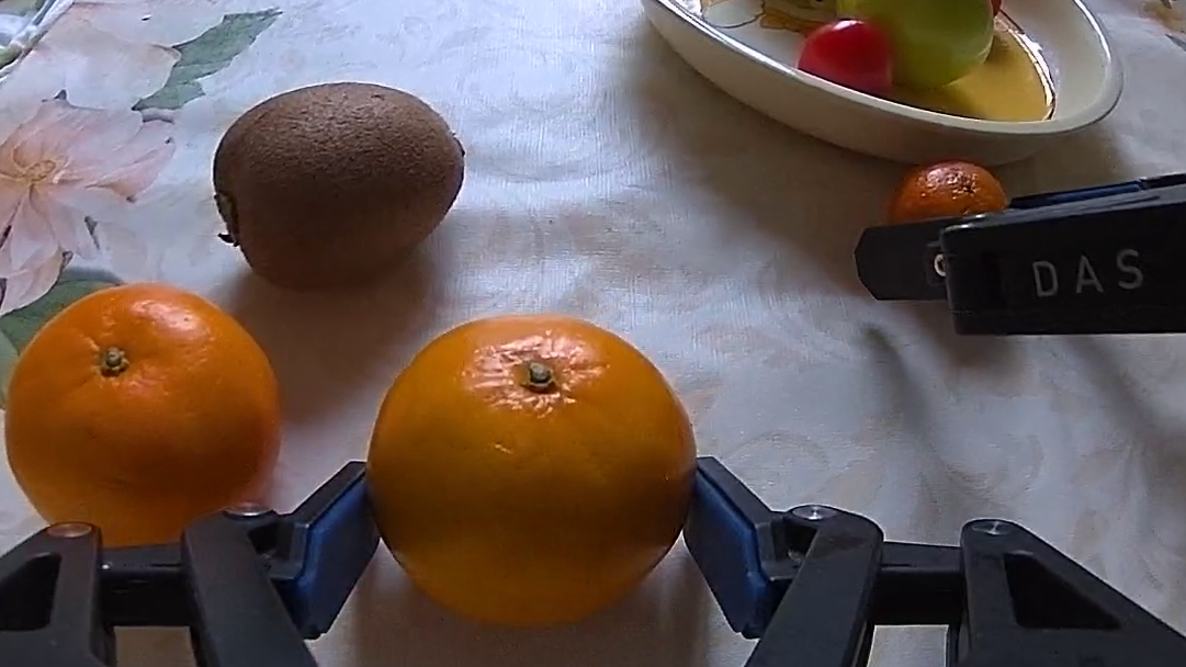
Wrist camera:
> For the cream floral cloth near (x=644, y=207) to end up at the brown kiwi, does it shift right or left?
Left.
> Is the width of the brown kiwi over 30 millimeters? True or false?
True.
